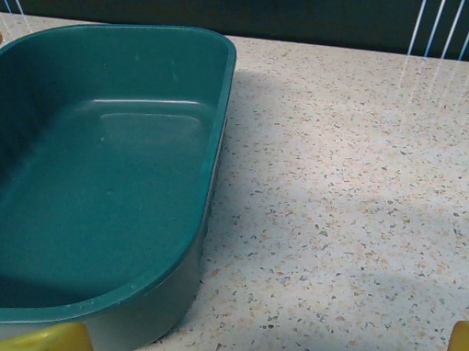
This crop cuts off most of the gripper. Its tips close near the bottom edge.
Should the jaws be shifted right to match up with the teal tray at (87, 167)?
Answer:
No.
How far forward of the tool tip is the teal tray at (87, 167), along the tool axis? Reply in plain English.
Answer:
Counting only the direction the gripper points, the teal tray at (87, 167) is ahead of the jaw tips by 17.5 cm.
